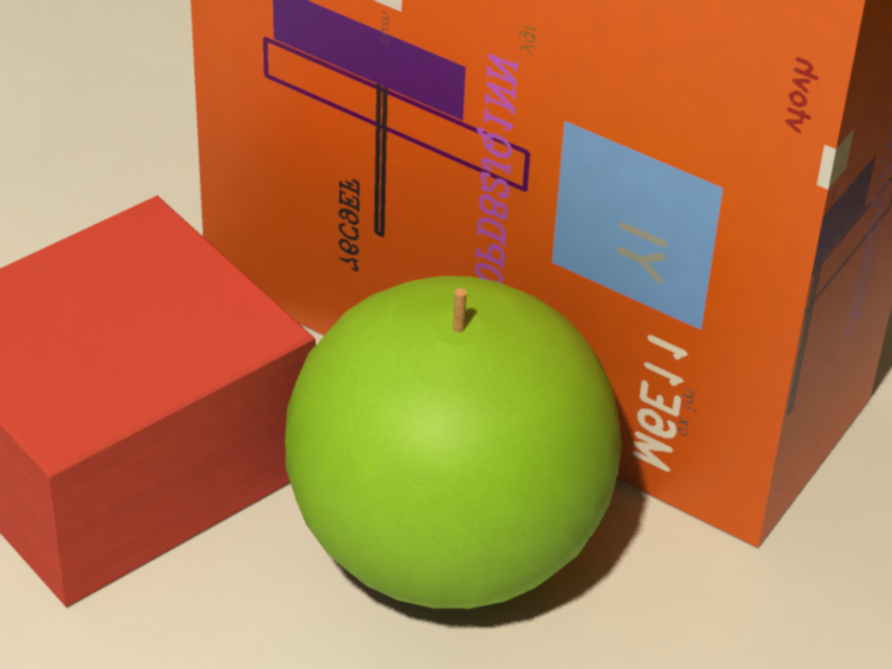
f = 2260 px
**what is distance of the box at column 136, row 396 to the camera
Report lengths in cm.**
48.8 cm, roughly.

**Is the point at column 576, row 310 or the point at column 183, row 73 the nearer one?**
The point at column 576, row 310 is closer to the camera.

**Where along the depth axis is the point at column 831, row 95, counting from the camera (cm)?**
It's 43.2 cm away.

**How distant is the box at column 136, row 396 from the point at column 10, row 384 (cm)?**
2.8 cm

